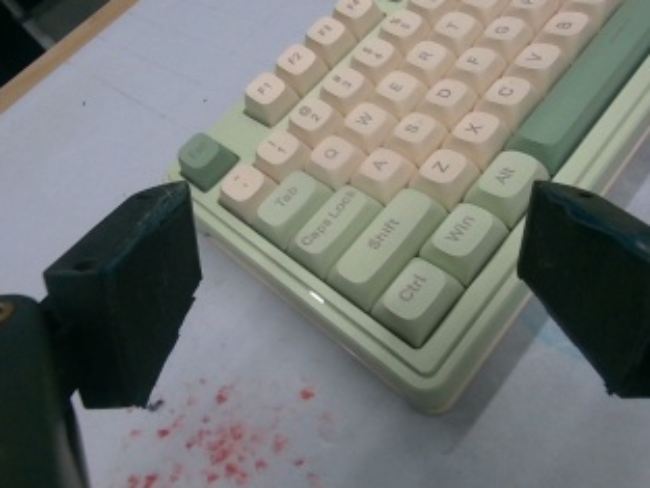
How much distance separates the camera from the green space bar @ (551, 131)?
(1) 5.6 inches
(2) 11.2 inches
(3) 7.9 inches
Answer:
(1)
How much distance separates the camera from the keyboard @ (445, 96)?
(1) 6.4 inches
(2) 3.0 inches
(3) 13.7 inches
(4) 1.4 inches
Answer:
(1)
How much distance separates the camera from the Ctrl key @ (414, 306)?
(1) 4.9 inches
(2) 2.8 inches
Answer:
(1)
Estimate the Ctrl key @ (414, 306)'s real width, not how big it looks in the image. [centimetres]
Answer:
1.6 centimetres
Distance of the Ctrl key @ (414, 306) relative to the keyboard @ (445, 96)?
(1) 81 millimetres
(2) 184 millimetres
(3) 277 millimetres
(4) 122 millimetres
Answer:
(1)
